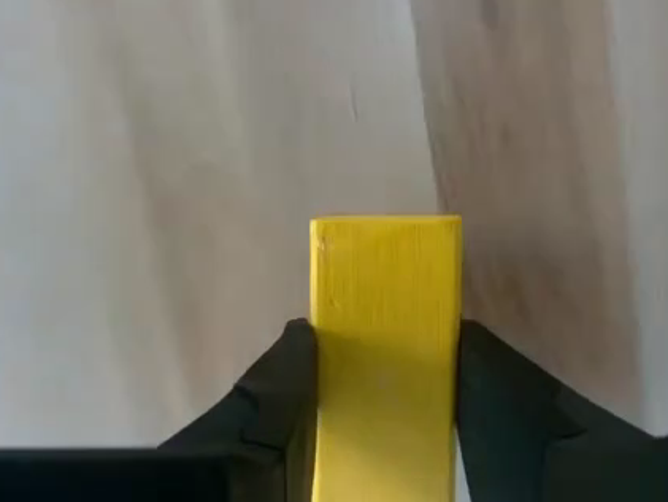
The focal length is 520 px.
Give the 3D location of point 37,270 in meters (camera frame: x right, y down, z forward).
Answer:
(-0.078, 0.005, 0.135)

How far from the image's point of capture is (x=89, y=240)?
0.13m

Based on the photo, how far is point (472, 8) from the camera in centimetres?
11.9

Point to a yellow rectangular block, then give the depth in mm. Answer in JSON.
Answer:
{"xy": [381, 359], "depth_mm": 96}

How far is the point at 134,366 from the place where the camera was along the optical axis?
135 millimetres

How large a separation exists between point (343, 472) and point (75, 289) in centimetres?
8.5

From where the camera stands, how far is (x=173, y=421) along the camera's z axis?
0.444 ft

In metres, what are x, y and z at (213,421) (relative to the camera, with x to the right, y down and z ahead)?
(-0.015, 0.022, 0.065)

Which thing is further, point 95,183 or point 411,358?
point 95,183

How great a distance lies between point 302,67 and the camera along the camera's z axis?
0.12 metres

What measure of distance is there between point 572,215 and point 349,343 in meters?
0.07

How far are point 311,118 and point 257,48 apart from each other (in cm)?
2.1

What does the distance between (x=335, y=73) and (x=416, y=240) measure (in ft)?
0.17

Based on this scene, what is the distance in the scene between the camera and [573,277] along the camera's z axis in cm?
12.3

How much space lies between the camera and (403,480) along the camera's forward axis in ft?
0.32

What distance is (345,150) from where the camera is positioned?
12.5 cm

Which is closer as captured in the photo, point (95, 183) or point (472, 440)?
point (472, 440)

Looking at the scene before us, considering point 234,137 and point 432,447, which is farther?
point 234,137
